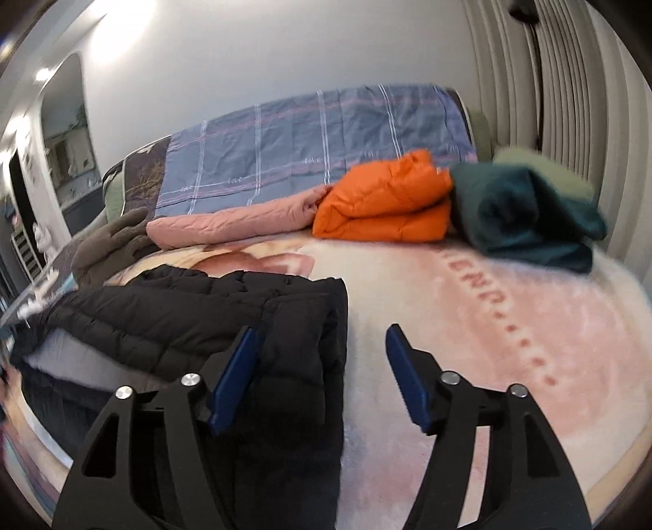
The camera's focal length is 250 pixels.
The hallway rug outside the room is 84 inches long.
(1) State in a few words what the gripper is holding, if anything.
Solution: Nothing is held
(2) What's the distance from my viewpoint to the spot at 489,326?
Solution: Roughly 0.195 m.
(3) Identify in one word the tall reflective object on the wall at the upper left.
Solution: Mirror
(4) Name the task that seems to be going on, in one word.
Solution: Folding
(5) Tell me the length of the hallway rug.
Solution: The hallway rug is 84 inches long.
